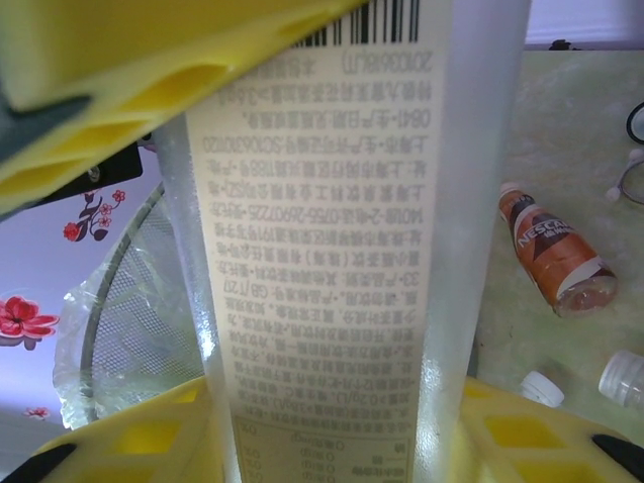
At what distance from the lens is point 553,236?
35.6 centimetres

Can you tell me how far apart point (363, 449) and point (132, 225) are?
35.1 centimetres

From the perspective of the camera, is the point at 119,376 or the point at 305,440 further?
the point at 119,376

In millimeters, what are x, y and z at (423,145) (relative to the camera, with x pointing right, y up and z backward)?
(13, 12, -49)

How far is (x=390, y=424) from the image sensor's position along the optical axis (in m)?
0.06

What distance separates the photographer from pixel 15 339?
0.65 metres

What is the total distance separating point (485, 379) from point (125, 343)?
33.6cm

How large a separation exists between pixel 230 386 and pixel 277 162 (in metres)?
0.04

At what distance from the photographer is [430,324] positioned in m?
0.06

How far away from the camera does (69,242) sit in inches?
25.56

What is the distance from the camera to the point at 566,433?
0.206 ft

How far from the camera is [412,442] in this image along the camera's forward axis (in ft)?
0.21

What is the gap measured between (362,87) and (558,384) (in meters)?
0.40

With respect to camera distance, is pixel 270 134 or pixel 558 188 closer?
pixel 270 134

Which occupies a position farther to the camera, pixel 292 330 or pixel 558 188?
pixel 558 188

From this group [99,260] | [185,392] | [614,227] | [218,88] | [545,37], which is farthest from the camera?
[99,260]

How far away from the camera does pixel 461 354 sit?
62mm

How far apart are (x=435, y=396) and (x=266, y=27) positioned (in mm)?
57

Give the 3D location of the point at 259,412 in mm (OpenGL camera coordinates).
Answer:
(-10, -29, -66)

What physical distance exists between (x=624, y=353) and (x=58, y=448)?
1.208 feet

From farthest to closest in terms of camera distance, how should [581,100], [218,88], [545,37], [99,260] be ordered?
[99,260], [545,37], [581,100], [218,88]

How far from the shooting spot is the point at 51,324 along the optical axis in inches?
26.54

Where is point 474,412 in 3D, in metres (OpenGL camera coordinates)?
(0.028, -0.031, -0.070)
